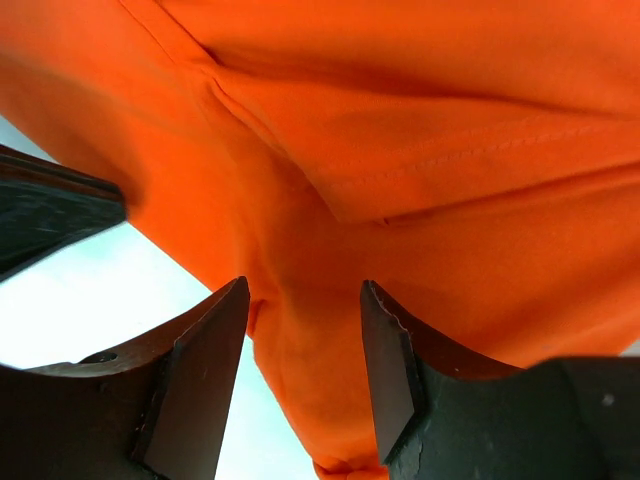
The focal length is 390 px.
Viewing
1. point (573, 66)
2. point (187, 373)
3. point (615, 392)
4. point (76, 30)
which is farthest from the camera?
point (76, 30)

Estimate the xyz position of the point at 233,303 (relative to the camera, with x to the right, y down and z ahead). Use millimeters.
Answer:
(-28, 18, 125)

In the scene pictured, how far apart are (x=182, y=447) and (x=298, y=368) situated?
9.0cm

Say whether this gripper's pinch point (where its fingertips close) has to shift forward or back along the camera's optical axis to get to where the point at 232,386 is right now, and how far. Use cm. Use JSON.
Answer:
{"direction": "back", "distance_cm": 2.3}

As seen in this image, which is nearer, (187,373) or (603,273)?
(187,373)

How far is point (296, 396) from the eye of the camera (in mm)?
172

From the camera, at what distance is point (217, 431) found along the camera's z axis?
10.8 centimetres

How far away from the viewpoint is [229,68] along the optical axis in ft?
0.478

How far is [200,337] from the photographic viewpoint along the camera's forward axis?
91 mm

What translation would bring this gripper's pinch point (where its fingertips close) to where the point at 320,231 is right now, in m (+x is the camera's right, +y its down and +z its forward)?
(0.006, -0.022, 0.002)

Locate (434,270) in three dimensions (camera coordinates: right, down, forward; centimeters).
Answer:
(4.2, 0.9, 14.4)

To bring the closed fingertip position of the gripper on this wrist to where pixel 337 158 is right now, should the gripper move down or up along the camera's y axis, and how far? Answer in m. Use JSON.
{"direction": "up", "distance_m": 0.046}

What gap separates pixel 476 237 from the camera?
0.135 metres

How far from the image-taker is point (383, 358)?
0.103 meters

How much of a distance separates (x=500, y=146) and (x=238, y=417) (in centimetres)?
20.0

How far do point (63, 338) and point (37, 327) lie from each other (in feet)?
0.076

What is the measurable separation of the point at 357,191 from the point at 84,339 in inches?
8.61

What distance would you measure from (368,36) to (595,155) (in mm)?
78

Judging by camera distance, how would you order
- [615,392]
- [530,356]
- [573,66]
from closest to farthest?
1. [615,392]
2. [573,66]
3. [530,356]

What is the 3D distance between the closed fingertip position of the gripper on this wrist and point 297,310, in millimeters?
15

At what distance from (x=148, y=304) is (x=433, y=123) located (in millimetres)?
178

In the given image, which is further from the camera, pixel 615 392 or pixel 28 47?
pixel 28 47

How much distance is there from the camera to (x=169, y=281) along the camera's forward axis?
206 millimetres

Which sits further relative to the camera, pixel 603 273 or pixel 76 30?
pixel 76 30

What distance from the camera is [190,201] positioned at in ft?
0.588

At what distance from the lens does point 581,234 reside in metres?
0.124

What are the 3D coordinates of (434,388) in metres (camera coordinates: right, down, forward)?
(0.018, 0.022, 0.060)
